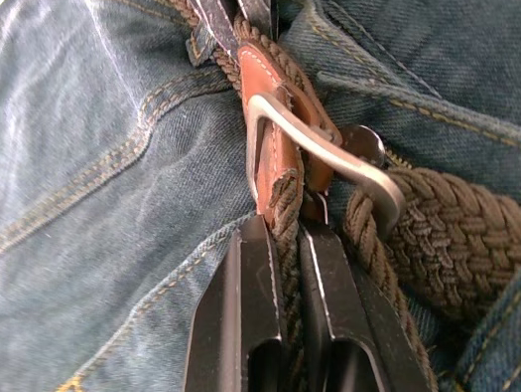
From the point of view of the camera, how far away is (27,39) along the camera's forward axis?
214mm

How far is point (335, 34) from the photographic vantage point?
0.354ft

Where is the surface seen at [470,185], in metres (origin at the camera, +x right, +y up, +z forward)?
(0.041, 0.002, 0.077)

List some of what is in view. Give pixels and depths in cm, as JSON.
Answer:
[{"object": "buckle", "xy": [327, 151], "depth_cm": 7.8}, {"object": "braided belt", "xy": [447, 233], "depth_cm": 7.7}]

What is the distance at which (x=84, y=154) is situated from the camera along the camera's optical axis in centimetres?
17.2

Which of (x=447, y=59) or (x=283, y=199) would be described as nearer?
(x=283, y=199)

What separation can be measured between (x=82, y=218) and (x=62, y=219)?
0.044 feet

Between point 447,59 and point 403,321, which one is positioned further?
point 447,59

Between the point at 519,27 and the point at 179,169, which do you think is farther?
the point at 179,169

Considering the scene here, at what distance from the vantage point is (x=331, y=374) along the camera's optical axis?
0.062 m

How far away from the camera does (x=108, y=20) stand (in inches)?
6.65

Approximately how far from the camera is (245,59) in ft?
0.337

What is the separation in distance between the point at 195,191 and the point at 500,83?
3.56 inches

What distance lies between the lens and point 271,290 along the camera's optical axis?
6.4 centimetres

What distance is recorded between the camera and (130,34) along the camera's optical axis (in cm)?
16.1

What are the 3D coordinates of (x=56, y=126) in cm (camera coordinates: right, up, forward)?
(-9.9, 3.4, 18.7)

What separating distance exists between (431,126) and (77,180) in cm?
14.5

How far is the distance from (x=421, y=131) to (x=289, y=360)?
6.3 cm
